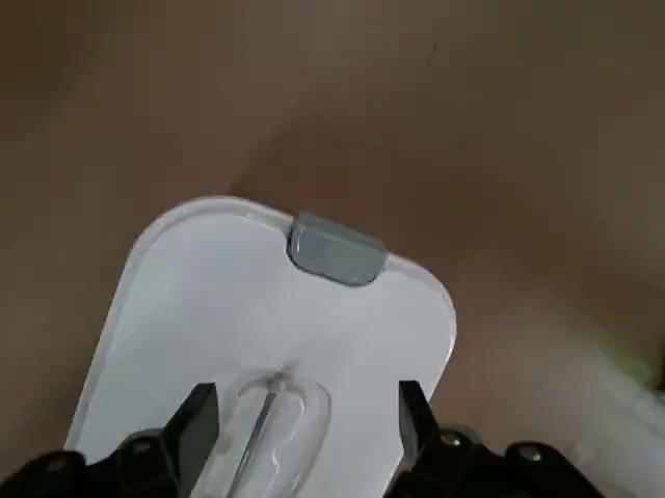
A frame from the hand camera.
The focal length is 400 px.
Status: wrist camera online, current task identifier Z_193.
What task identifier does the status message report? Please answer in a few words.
Task identifier Z_193
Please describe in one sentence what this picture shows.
A white, rounded rectangular lid-like object with a grey clip on its edge and a clear raised part near its centre rests on a brown surface, with two dark gripper fingers visible at the bottom.
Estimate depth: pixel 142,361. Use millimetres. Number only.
263
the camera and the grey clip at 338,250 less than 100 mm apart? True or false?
false
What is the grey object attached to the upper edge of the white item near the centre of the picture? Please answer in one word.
Clip
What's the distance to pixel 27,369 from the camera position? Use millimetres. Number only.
367
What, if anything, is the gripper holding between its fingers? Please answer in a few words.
Nothing appears to be firmly held.
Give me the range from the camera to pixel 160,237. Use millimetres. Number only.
241
